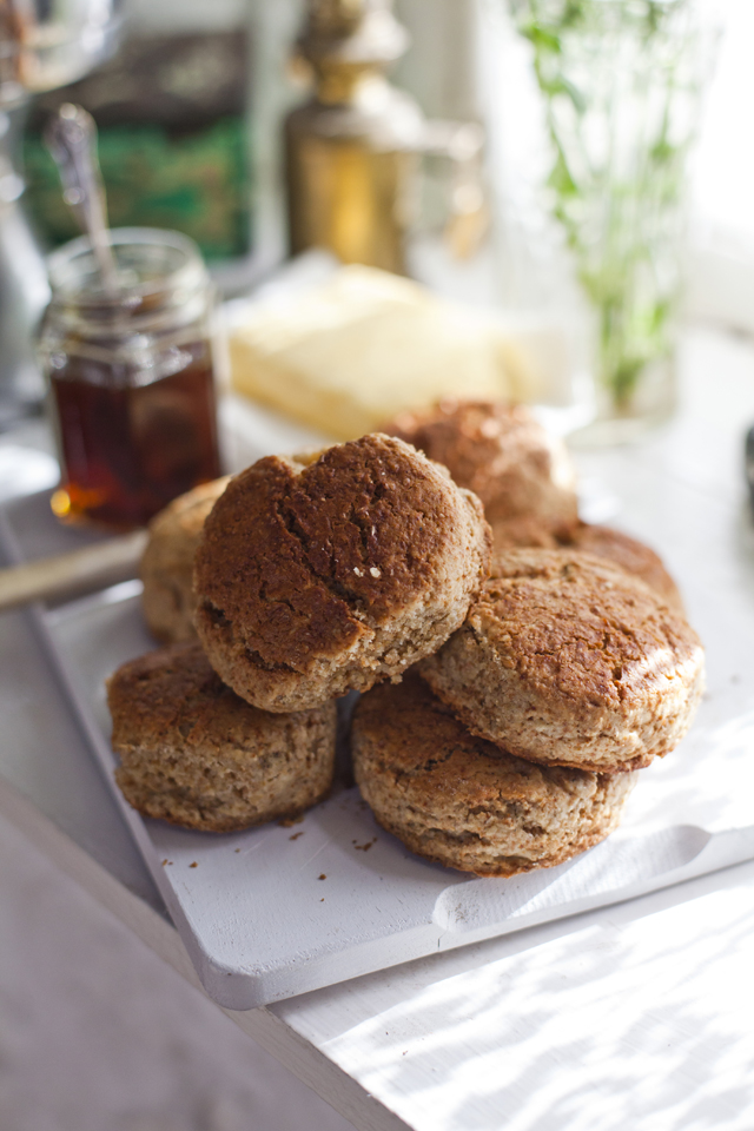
Between the butter on plate and the point at x=594, y=34, which is at greater depth?
[A] the point at x=594, y=34
[B] the butter on plate
-> [B] the butter on plate
Need to know the nearer one: the metal spoon in jar or the point at x=170, y=766.
[A] the point at x=170, y=766
[B] the metal spoon in jar
-> [A] the point at x=170, y=766
So how far away from us is the cracked top scone at pixel x=336, y=570 in this picture?
[A] 351 mm
[B] 112 mm
[C] 623 mm
[D] 198 mm
-> [A] 351 mm
Which has more distance from the camera: the clear glass bottle at pixel x=131, y=377 or the point at x=259, y=740?
[A] the point at x=259, y=740
[B] the clear glass bottle at pixel x=131, y=377
-> [B] the clear glass bottle at pixel x=131, y=377
Determine whether the point at x=698, y=432 is positioned at a distance of less than 1000 mm from the camera.
[A] No
[B] Yes
-> [B] Yes
